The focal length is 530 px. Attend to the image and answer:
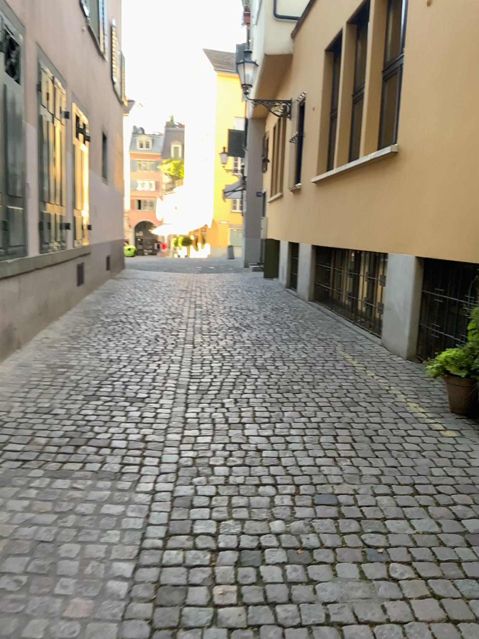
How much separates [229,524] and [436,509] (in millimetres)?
952

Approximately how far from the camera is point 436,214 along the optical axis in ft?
15.5

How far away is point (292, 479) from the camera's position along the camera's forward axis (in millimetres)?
2732

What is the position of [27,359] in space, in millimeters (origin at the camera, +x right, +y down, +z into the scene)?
(-1864, 415, 4723)

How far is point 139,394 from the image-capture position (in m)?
4.04

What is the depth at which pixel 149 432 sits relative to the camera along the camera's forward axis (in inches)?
131

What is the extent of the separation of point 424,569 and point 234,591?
72 centimetres

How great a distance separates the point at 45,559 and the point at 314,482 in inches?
51.6

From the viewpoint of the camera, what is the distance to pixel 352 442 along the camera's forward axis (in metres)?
3.21

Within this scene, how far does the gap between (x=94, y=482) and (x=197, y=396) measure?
57.3 inches

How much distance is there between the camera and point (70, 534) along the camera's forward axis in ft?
7.18

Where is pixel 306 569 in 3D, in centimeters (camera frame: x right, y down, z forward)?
(26, 96, 201)

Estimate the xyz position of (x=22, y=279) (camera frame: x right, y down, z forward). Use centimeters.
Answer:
(-202, -31, 500)

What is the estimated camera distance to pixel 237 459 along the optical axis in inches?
117

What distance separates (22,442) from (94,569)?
131cm

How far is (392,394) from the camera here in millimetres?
4105

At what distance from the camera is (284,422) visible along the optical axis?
354 cm

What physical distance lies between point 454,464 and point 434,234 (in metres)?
2.45
